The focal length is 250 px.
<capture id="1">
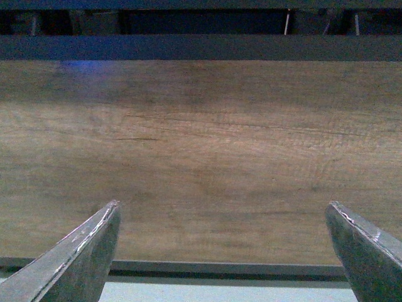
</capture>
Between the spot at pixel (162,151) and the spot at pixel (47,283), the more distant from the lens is the spot at pixel (162,151).
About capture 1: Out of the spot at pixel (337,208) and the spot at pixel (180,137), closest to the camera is the spot at pixel (337,208).
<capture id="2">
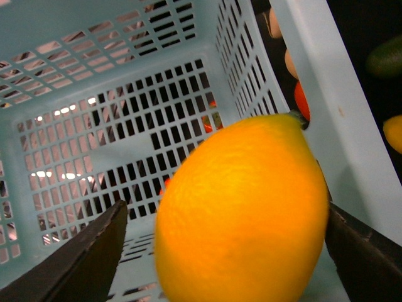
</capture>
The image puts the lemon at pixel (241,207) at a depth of 75 millimetres.
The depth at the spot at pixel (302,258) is 81 millimetres.
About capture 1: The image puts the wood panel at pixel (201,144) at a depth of 380 millimetres.
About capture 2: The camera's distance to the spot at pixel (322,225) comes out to 85 millimetres.
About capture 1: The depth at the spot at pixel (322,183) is 406 millimetres.
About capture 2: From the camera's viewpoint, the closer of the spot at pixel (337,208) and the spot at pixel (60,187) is the spot at pixel (337,208).
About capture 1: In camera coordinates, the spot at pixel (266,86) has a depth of 336 millimetres.
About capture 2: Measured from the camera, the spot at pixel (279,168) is 79 millimetres away.
